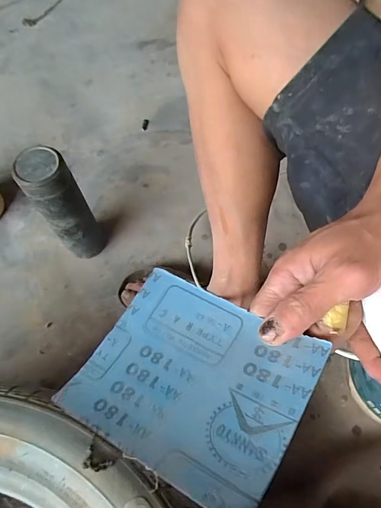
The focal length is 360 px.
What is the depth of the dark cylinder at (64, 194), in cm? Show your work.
Opposite edges: (25, 149), (99, 254)
True span ≈ 20.6 cm
Span in pixels = sqrt((99 - 25)^2 + (254 - 149)^2) = 128 px
Distance = focal length * true span / span in pixels = 360 * 20.6 / 128 = 57.9 cm
